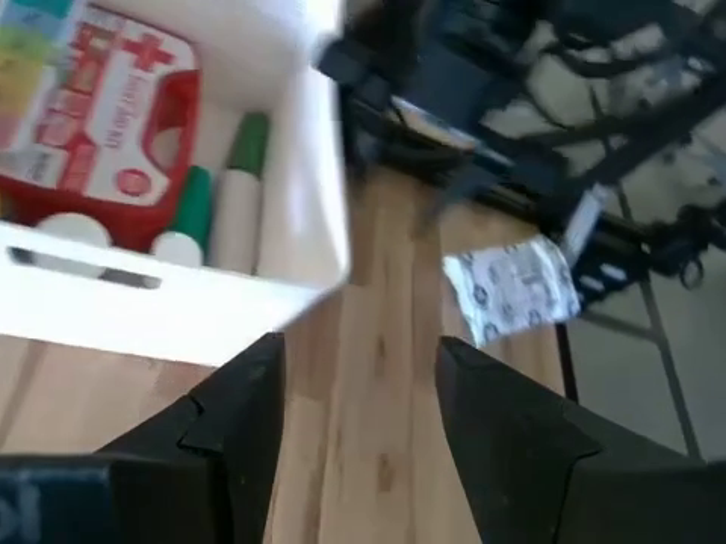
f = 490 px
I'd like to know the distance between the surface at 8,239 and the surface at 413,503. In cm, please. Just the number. 41.8
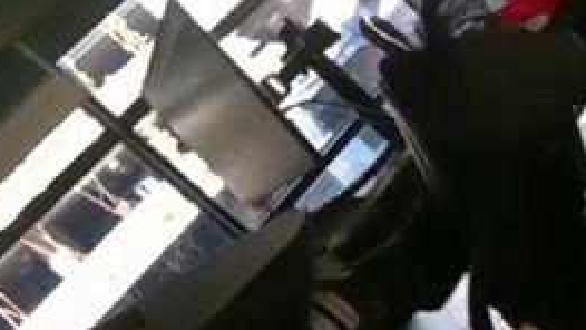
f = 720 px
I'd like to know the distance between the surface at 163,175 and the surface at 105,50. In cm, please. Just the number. 65.6
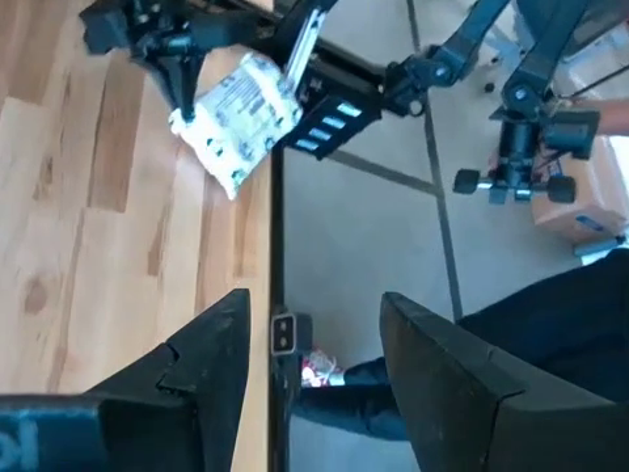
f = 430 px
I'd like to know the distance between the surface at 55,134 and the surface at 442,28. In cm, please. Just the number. 319.8
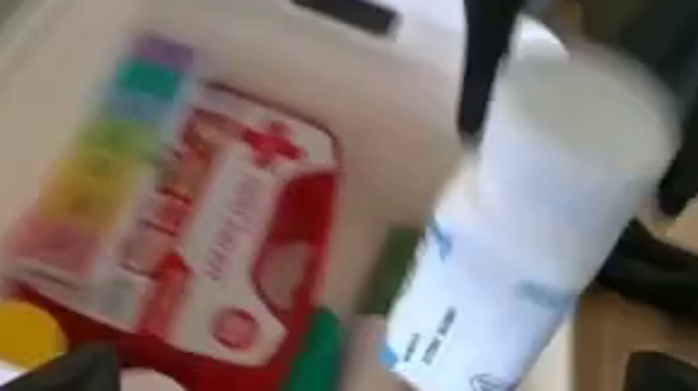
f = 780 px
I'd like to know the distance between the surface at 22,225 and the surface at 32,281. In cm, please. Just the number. 3.3
